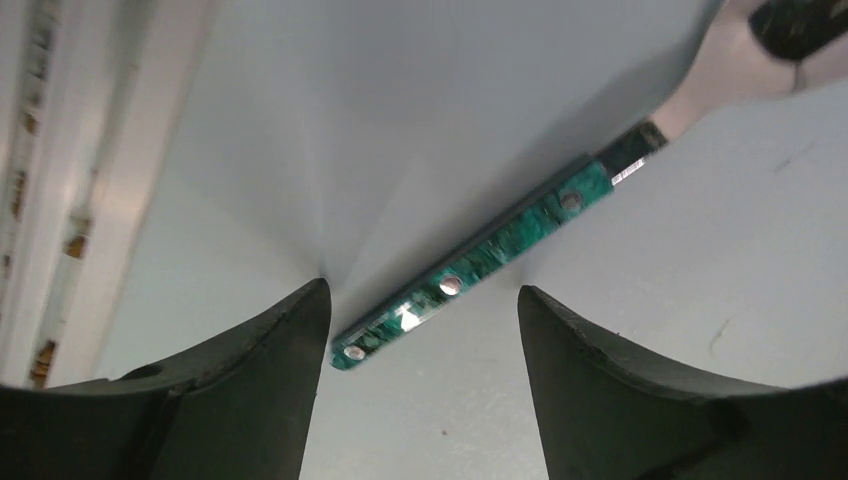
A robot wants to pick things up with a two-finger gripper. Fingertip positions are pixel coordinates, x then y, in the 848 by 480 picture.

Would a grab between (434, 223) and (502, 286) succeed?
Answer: Yes

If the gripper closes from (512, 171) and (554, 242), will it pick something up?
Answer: Yes

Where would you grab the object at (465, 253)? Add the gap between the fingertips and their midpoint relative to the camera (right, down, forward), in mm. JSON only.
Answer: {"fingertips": [[443, 217], [506, 283]], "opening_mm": 35, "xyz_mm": [17, 4, 145]}

